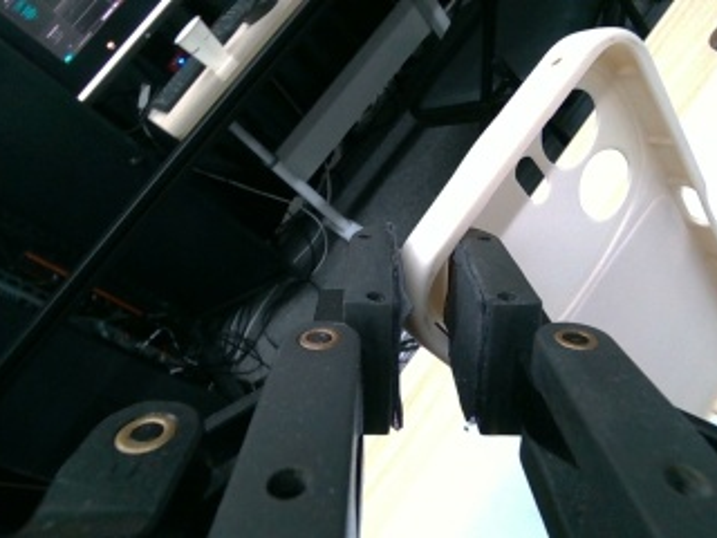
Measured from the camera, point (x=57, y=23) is 118.5 cm away.
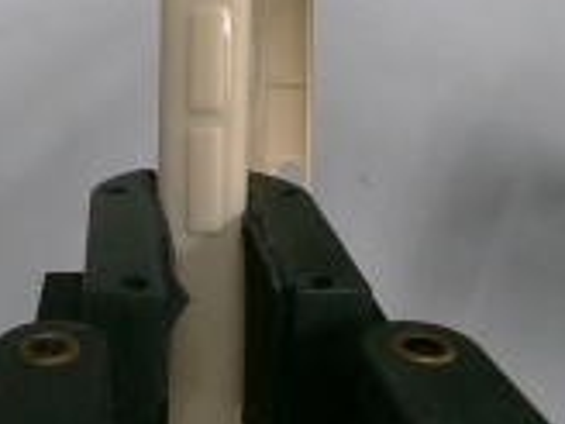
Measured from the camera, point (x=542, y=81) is 41.9 cm away.
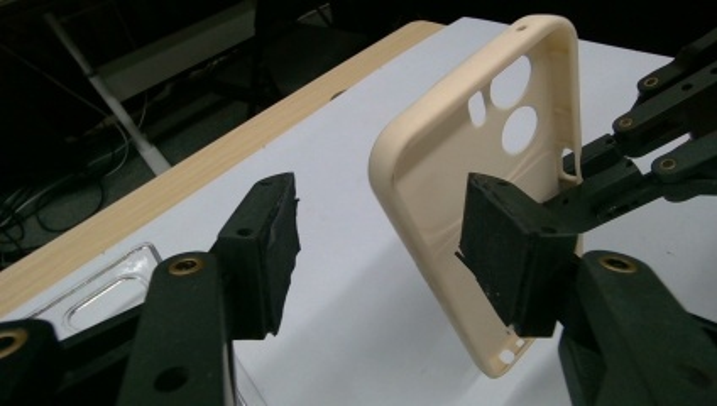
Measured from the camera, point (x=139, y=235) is 37.2 cm away.
